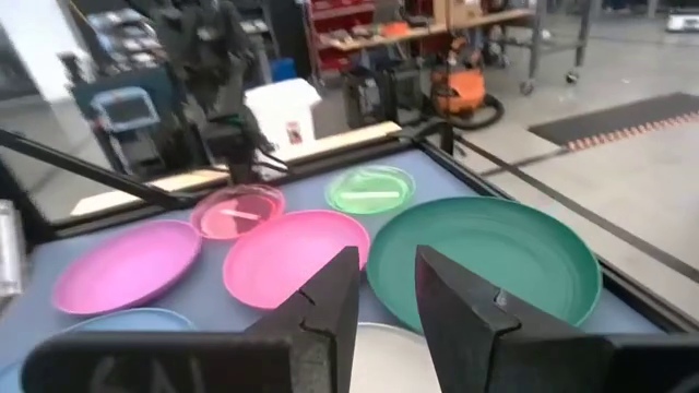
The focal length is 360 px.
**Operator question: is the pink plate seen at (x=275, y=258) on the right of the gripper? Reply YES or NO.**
NO

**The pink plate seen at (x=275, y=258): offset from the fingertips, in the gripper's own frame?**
left by 11.6 cm, down by 19.4 cm, forward by 33.6 cm

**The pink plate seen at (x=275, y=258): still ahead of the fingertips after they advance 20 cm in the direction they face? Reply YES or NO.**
YES

